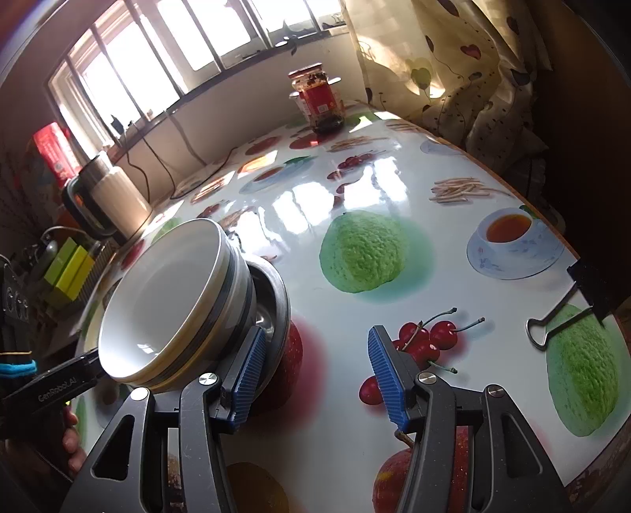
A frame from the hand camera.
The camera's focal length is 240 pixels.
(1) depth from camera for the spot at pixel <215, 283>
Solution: Looks like 9.6 cm.
